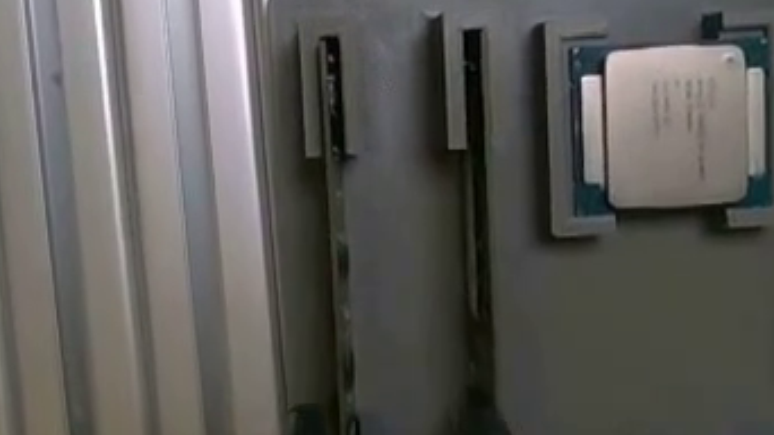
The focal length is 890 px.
(1) How wide does the processor chip measure (mm)?
Solution: roughly 38 millimeters
(2) Tell me the distance from the camera to the processor chip. Use mm.
Solution: roughly 233 millimeters
